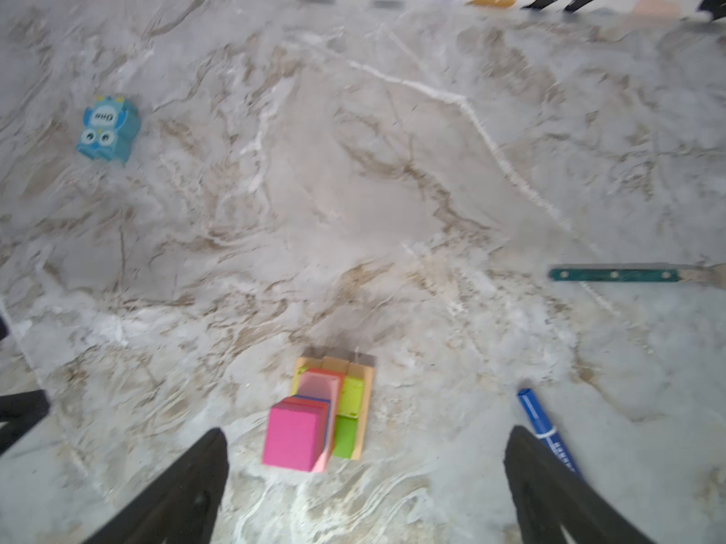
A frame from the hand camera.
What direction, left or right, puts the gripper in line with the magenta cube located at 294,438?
left
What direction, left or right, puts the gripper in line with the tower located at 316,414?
left
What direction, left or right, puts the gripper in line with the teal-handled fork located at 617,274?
right
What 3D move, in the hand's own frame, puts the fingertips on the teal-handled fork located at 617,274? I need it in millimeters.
244 millimeters to the right, 49 millimeters down and 197 millimeters forward
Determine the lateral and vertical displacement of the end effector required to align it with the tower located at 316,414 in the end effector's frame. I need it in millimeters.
29 millimeters to the left and 66 millimeters down
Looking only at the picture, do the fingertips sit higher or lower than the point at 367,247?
lower
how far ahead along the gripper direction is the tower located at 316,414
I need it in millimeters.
approx. 65 millimeters
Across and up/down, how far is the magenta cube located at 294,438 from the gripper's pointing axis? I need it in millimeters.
41 millimeters to the left and 75 millimeters down
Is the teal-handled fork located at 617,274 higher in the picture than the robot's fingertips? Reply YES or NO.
YES
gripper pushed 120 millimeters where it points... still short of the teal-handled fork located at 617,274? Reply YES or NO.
YES
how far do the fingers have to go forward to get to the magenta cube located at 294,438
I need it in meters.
approx. 0.057 meters
